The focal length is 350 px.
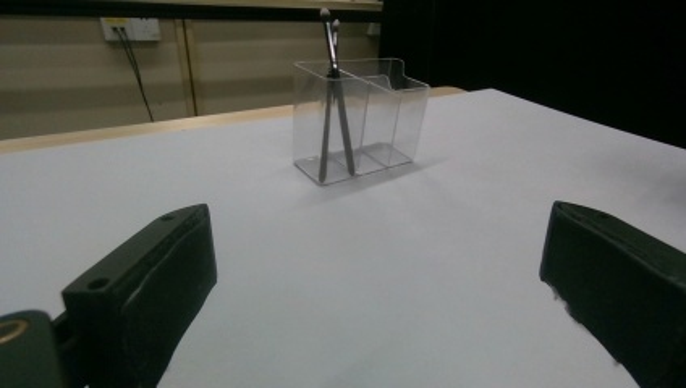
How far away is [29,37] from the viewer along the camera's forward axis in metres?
1.05

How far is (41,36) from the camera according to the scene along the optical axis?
1.06 metres

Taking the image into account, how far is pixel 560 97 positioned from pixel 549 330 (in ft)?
3.53

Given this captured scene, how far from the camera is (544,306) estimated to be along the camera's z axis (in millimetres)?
232

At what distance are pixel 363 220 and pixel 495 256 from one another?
107 millimetres

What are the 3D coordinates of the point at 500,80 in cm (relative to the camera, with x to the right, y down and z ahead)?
(55.9, -40.8, 124.6)

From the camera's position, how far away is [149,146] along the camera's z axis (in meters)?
0.37

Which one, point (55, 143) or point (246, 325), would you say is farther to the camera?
point (55, 143)

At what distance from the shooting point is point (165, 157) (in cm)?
35.2

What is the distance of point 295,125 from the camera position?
340 millimetres

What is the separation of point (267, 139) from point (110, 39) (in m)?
1.11

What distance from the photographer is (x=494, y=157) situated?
0.43 metres

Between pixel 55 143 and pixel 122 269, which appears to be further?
pixel 55 143

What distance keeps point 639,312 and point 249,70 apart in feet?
5.35

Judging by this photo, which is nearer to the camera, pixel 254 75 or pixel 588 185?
pixel 588 185

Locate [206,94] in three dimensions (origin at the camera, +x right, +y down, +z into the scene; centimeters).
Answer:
(-57.6, -41.8, 146.4)

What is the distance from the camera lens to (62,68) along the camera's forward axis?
1.12 meters
